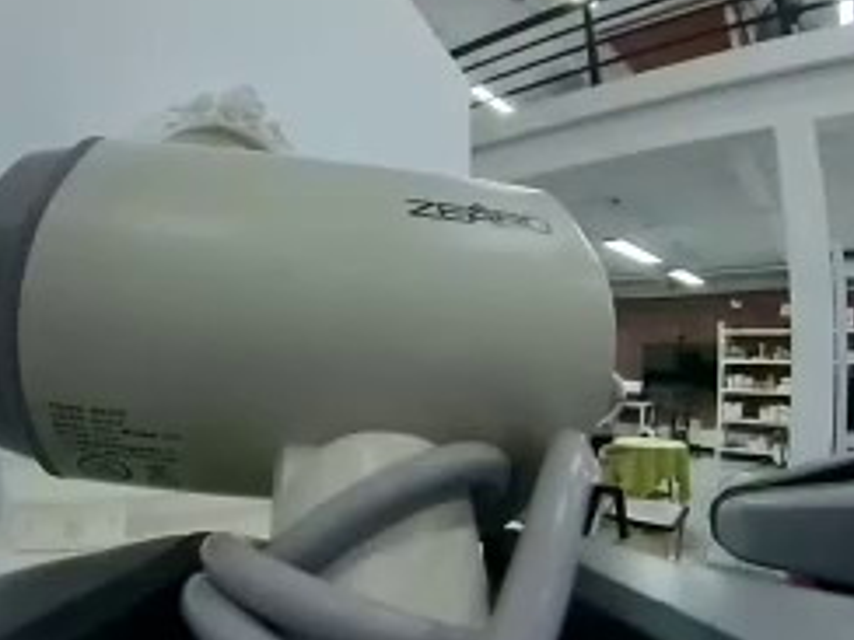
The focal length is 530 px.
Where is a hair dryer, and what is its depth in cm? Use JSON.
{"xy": [292, 309], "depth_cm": 9.5}
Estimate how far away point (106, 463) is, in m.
0.10
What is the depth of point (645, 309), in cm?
698.9
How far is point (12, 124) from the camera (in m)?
0.77
